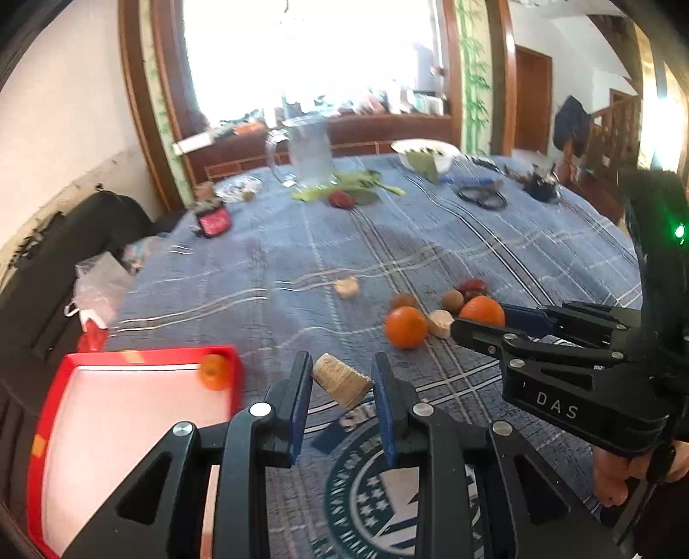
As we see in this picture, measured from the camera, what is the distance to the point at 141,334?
0.826 ft

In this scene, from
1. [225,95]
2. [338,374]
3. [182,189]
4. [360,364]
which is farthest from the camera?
[182,189]

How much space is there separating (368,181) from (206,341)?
390 mm

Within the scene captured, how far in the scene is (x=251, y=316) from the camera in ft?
0.857

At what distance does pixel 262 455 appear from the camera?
6.4cm

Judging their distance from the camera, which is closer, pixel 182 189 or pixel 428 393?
pixel 428 393

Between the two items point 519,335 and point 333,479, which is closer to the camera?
point 519,335

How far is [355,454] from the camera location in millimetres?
156

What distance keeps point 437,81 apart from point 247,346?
3.863ft

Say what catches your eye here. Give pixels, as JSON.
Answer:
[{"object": "red tray", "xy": [52, 413]}]

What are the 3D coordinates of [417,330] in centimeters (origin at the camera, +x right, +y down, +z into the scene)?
(5.9, 3.0, 20.2)

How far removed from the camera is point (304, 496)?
0.135 meters

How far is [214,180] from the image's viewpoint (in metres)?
1.061

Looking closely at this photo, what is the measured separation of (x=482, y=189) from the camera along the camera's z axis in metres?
0.440

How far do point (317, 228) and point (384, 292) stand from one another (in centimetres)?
16.4

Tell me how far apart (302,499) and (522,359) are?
15.5cm

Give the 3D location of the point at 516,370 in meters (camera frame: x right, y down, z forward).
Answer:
(0.071, 0.032, 0.087)

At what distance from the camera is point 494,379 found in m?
0.181
